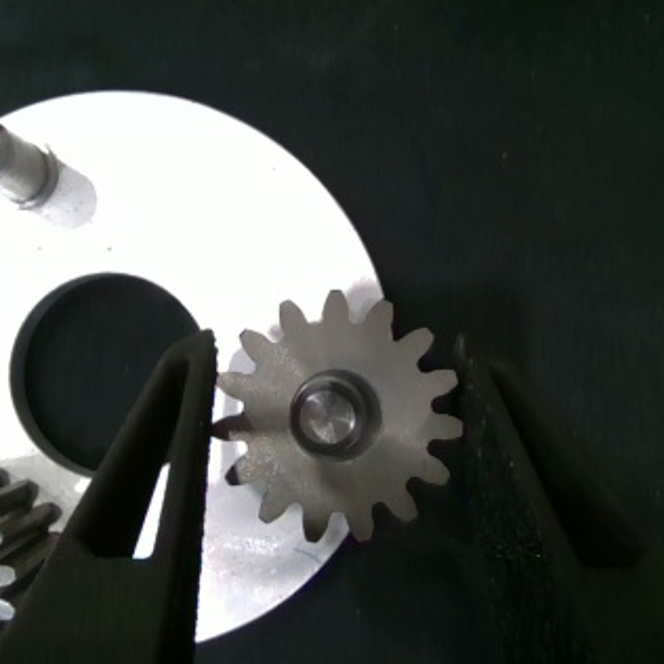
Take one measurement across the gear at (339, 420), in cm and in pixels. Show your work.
Physical size ≈ 3.9 cm
Endpoints: (339, 293), (339, 511)
Size in pixels = 511 - 293 = 218 px
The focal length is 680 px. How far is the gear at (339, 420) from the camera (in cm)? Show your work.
Distance from the camera = focal length · physical size / size in pixels = 680 · 3.9 / 218 = 12.2 cm
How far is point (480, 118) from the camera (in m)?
0.162
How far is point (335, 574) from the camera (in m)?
0.171
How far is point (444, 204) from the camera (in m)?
0.164
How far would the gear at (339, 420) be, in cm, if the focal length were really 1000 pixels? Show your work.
Distance from the camera = focal length · physical size / size in pixels = 1000 · 3.9 / 218 = 17.9 cm
